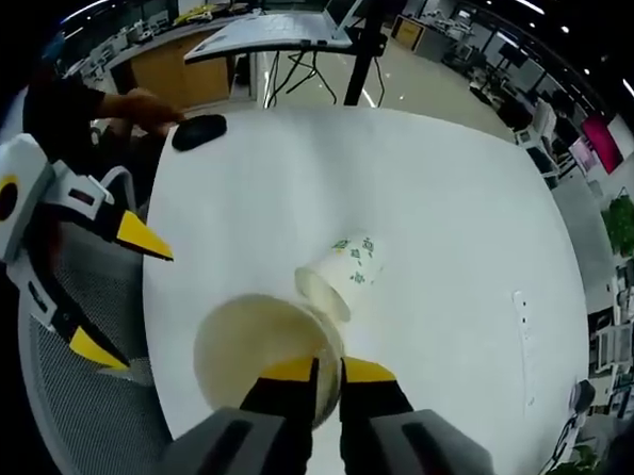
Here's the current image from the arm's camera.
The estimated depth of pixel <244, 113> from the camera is 36.3 centimetres.
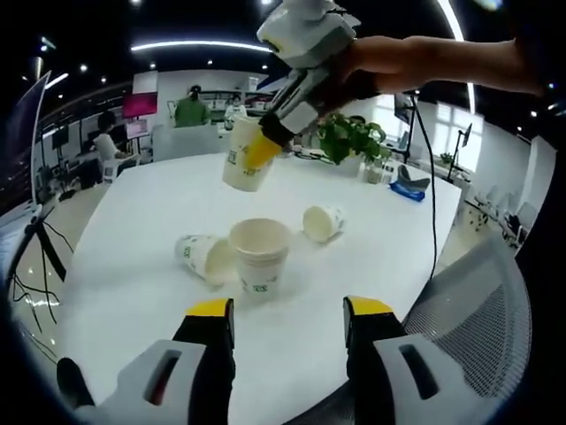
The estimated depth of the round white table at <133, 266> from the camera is 24.8 centimetres.
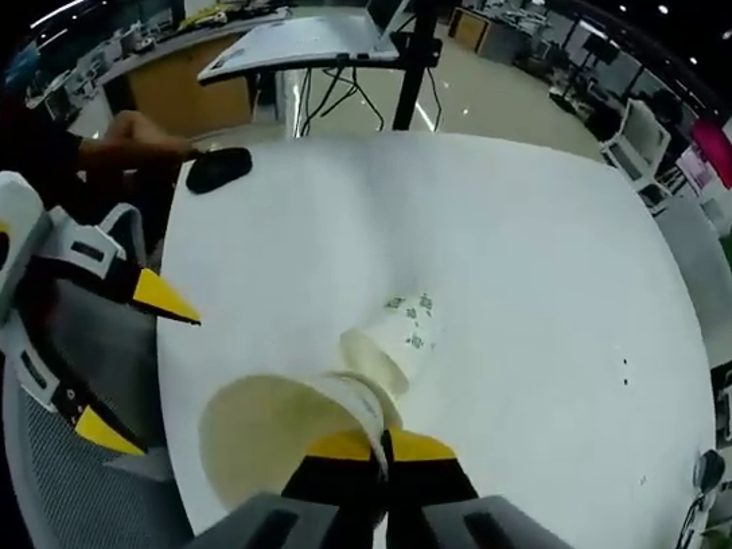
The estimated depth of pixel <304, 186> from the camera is 35.8 centimetres.
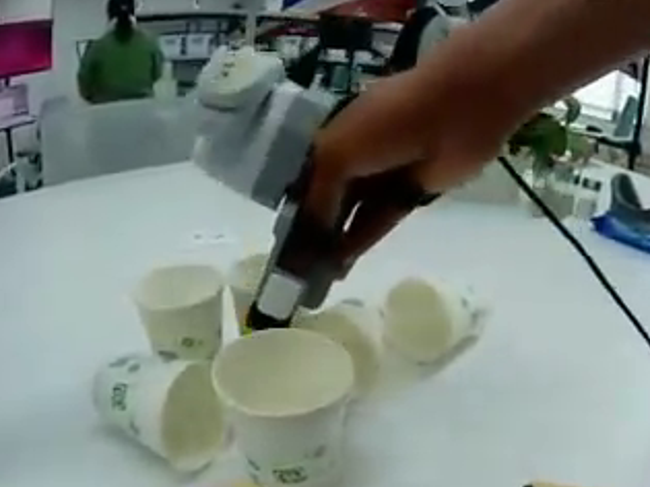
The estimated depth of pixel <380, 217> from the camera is 27.2 centimetres.
